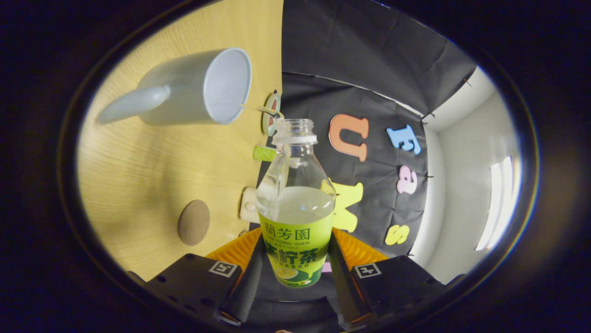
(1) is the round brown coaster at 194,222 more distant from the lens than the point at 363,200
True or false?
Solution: False.
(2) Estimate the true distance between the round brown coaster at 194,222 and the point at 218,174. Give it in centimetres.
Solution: 16.0 cm.
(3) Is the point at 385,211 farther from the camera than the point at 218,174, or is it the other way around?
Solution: The point at 385,211.
